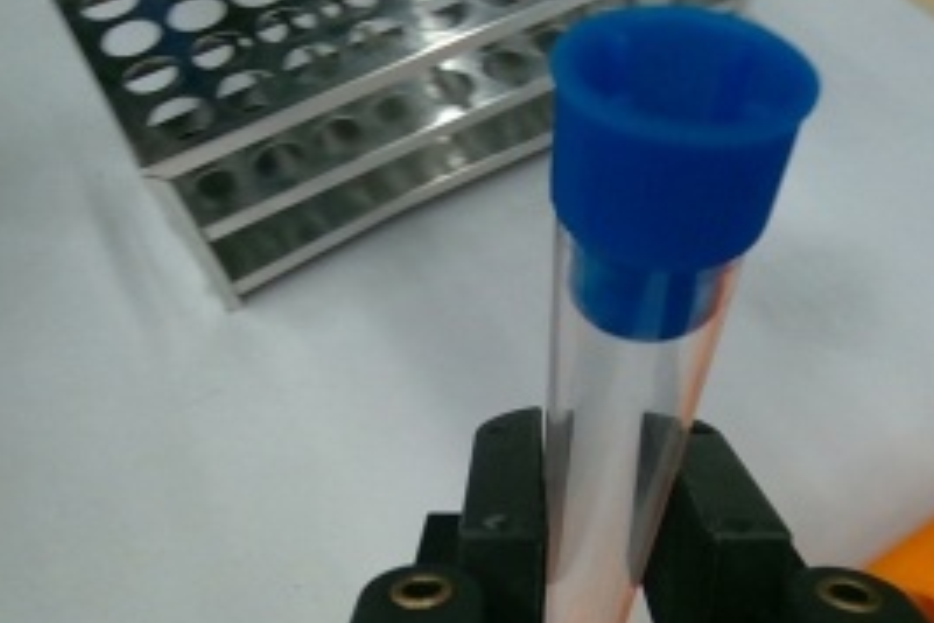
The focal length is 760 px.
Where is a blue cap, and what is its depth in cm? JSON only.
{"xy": [687, 89], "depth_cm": 4.8}
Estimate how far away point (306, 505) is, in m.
0.25
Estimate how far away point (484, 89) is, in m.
0.28
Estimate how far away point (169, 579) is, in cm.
24.2
